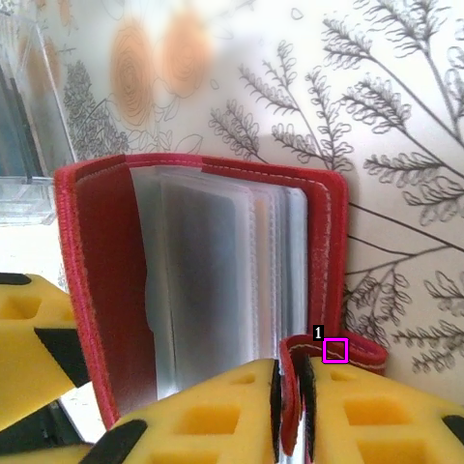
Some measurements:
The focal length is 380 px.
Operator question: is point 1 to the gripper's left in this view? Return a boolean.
False

